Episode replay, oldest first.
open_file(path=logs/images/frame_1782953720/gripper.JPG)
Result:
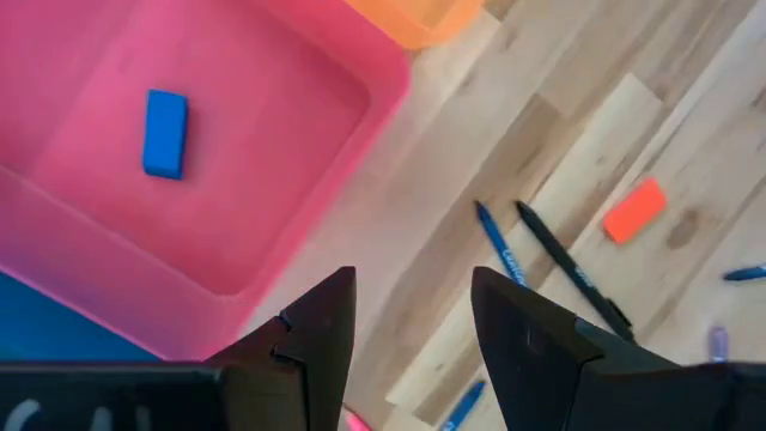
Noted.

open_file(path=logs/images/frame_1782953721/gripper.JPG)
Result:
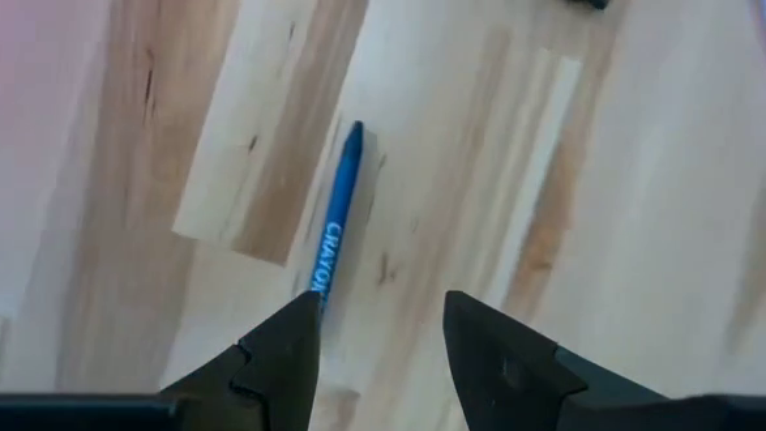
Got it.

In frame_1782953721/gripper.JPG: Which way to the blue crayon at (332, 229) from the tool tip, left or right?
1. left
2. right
1.
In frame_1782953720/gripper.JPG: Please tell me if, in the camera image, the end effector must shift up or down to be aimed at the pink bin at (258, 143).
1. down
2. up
2.
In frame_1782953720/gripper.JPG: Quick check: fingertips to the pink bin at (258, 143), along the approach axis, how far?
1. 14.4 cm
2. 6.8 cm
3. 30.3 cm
1.
